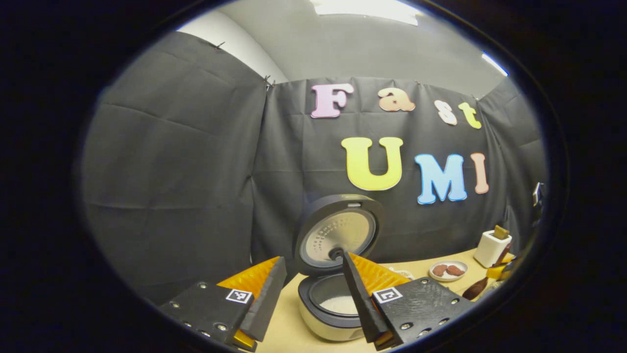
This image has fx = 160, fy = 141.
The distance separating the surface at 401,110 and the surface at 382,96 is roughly 16.5 centimeters.
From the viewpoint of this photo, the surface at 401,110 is 80.2 centimeters away.
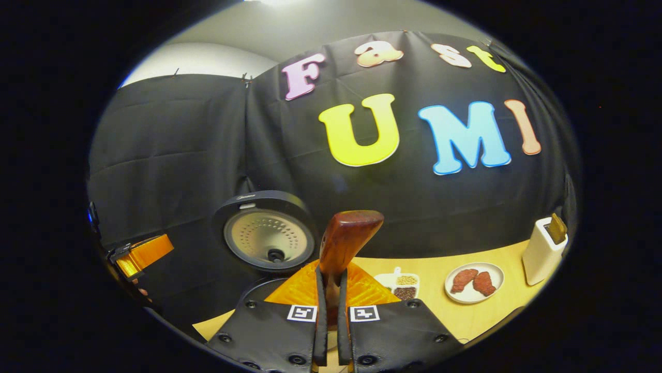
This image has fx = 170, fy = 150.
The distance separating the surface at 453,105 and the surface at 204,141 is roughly 124.9 centimeters.
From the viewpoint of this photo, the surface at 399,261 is 55.2 centimeters away.
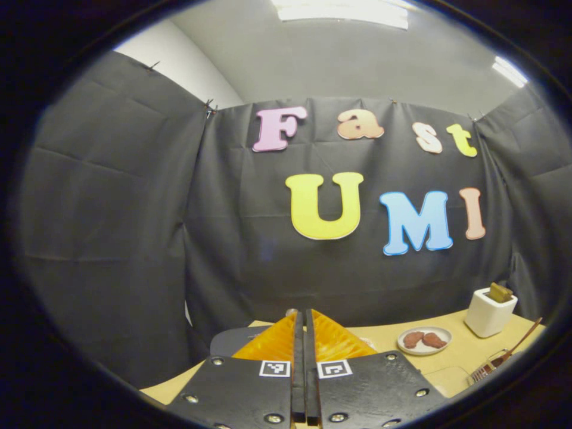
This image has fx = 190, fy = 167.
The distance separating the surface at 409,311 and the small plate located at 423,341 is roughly 28.4 centimeters.
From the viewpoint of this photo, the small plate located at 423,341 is 37.4 centimeters away.
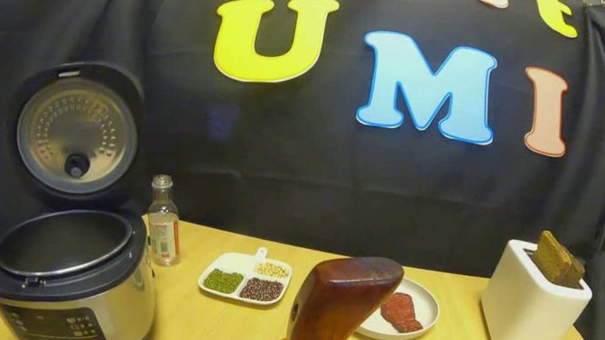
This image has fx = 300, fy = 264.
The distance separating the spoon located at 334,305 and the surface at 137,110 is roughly 37.8 centimeters.
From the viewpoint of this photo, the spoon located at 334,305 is 7.4 centimeters away.
